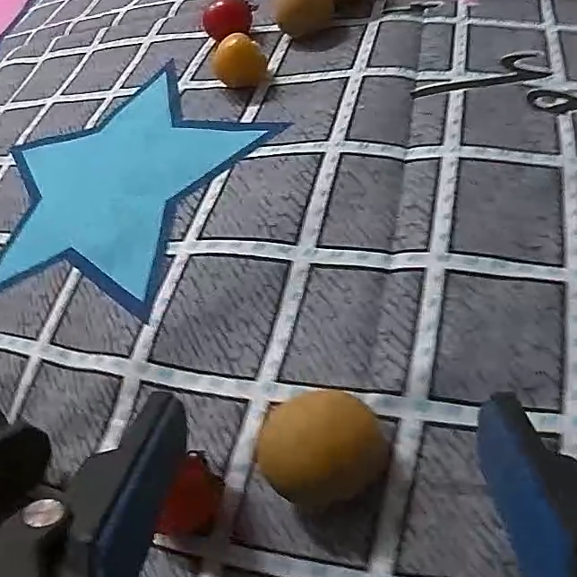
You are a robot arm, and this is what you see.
(1) Which side of the tan round fruit at pixel (322, 447) would I tap, left or right as seen in the image, to move it farther from the red tomato at pixel (232, 14)?
Solution: left
(2) Which direction should the tan round fruit at pixel (322, 447) be pushed, away from the camera or toward the camera, so it ends up the same distance from the lens as the red tomato at pixel (232, 14)?
Solution: away from the camera
(3) A graduated filter darkens the photo progressively toward its top edge. Which of the red tomato at pixel (232, 14) or the tan round fruit at pixel (322, 447) gets darkened more?
Solution: the red tomato
(4) The arm nudges the tan round fruit at pixel (322, 447) directly toward the red tomato at pixel (232, 14). In which image direction does the tan round fruit at pixel (322, 447) move, right or left?
Solution: left
(5) If the gripper traveled in a straight line from the camera to each object, which trip would be shorter, the red tomato at pixel (232, 14) or the tan round fruit at pixel (322, 447)?
Solution: the tan round fruit
